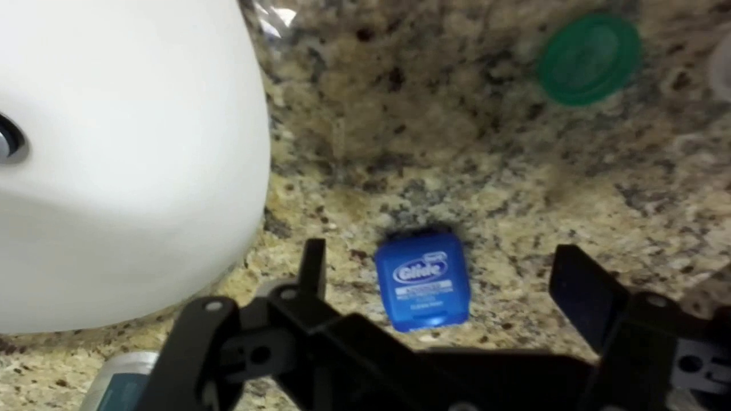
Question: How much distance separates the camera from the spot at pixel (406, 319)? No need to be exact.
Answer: around 19 cm

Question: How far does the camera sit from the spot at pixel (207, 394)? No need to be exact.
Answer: around 8 cm

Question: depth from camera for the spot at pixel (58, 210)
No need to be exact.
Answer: around 20 cm

